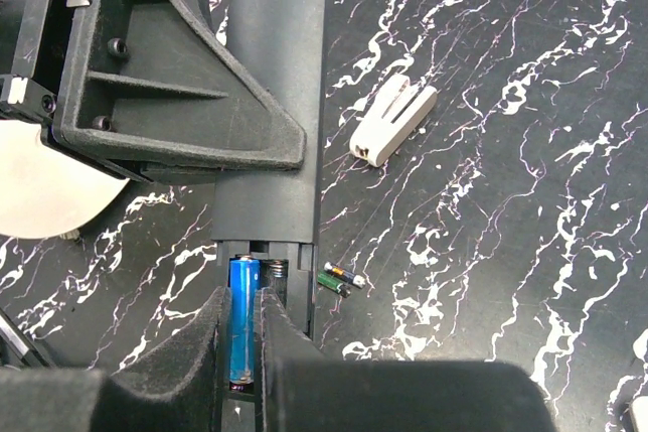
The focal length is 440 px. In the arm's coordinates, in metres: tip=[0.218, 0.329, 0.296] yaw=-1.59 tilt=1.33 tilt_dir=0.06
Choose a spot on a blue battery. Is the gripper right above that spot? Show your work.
Blue battery: at (246, 266)
Spot straight below the gripper: (353, 391)
Gap right in the image ≈ 0.003 m
Gap up in the image ≈ 0.009 m
Image right, in the arm's axes = (cos(yaw), sin(yaw)) = (cos(-1.59), sin(-1.59)) = (-0.019, -1.000)
Image up, in the arm's axes = (-sin(yaw), cos(yaw)) = (1.000, -0.019)
Move = gap right * image right + gap up * image up = 0.003 * (-0.019, -1.000) + 0.009 * (1.000, -0.019) = (0.009, -0.003) m
Target = tip + move = (0.218, 0.329) + (0.009, -0.003) = (0.227, 0.326) m
Distance to move = sqrt(0.009^2 + (-0.003)^2) = 0.009 m
Lined up (within 0.02 m)? 0.009 < 0.02, so yes
